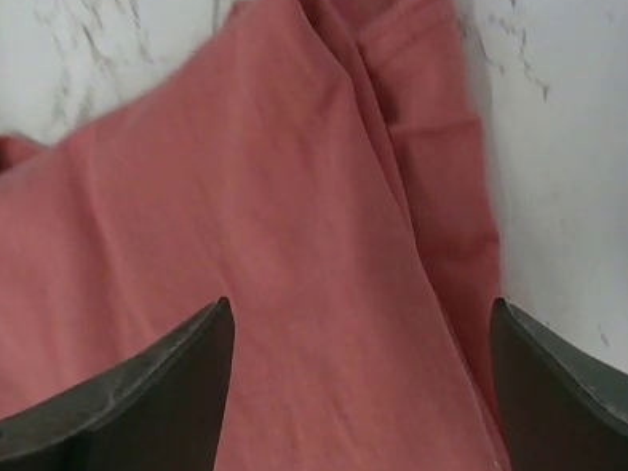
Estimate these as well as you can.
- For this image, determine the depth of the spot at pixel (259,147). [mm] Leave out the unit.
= 206
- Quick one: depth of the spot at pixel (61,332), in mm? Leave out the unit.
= 262
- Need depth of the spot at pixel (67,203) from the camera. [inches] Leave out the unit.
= 10.2
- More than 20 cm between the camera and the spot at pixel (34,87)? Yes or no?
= Yes
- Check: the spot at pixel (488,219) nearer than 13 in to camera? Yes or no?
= Yes
